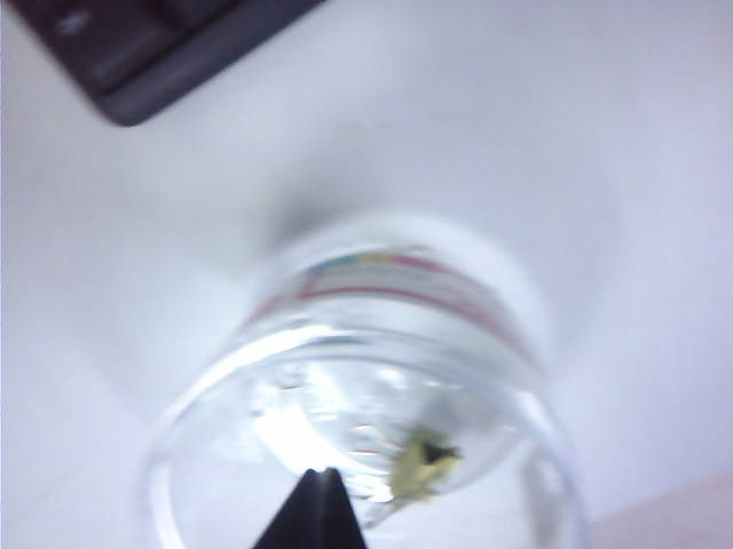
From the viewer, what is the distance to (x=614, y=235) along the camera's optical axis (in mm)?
147

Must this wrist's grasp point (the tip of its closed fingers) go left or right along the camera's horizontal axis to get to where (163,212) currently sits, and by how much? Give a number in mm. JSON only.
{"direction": "left", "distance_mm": 55}

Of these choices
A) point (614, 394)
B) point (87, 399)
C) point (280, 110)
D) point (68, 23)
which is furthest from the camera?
point (87, 399)

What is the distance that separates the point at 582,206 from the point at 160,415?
0.16 meters

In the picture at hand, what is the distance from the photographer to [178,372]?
0.18 meters

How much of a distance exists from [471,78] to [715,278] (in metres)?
0.09

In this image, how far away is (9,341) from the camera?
0.18 m

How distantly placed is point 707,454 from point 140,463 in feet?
0.65

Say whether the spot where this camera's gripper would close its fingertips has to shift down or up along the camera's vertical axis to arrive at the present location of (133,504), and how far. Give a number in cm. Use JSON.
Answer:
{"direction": "down", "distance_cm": 5.1}

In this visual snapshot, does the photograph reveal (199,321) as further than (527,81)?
Yes

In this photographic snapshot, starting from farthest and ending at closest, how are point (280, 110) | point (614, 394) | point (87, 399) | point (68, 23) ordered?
point (87, 399) > point (614, 394) > point (280, 110) > point (68, 23)

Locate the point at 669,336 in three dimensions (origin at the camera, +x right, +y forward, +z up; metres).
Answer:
(0.088, 0.156, -0.018)

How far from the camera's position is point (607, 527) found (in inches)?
7.25

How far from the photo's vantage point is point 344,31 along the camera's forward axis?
0.14 m

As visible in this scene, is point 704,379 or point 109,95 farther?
point 704,379

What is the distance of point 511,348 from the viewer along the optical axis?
0.15m

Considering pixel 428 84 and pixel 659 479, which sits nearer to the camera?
pixel 428 84

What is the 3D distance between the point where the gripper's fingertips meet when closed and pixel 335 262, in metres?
0.07

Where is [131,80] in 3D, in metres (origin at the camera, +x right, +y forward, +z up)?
(-0.059, 0.127, 0.047)

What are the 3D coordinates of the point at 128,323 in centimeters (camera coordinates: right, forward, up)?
(-8.2, 17.4, -1.6)

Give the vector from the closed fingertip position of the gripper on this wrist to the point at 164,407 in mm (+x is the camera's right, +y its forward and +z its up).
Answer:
(-65, 89, -9)

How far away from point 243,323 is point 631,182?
122 millimetres

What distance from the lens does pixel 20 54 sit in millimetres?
146

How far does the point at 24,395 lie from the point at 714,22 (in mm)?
242

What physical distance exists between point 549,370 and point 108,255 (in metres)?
0.14

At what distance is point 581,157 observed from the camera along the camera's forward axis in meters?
0.14

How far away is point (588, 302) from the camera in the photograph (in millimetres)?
155
